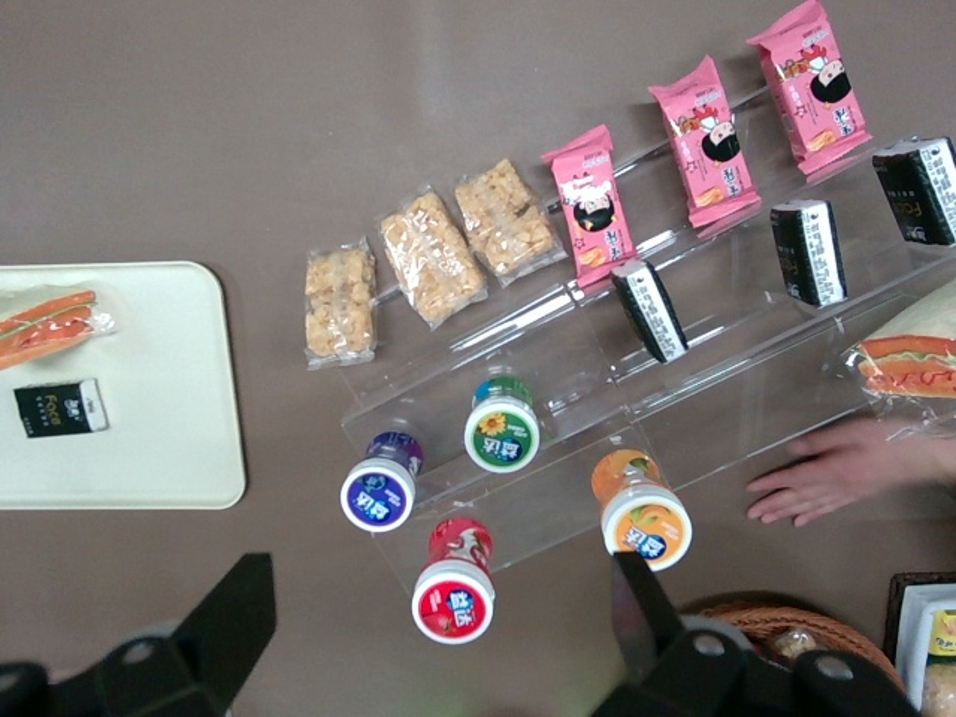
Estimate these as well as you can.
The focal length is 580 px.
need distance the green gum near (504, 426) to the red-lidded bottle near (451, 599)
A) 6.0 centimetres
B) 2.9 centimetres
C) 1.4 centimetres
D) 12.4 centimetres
D) 12.4 centimetres

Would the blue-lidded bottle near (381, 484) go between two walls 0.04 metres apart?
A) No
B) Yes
A) No

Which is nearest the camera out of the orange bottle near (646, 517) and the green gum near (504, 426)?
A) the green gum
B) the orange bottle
B) the orange bottle

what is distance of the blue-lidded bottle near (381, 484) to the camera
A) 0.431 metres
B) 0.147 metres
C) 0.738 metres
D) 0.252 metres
A) 0.431 metres

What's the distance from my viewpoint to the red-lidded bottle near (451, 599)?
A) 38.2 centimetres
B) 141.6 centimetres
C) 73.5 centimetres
A) 38.2 centimetres

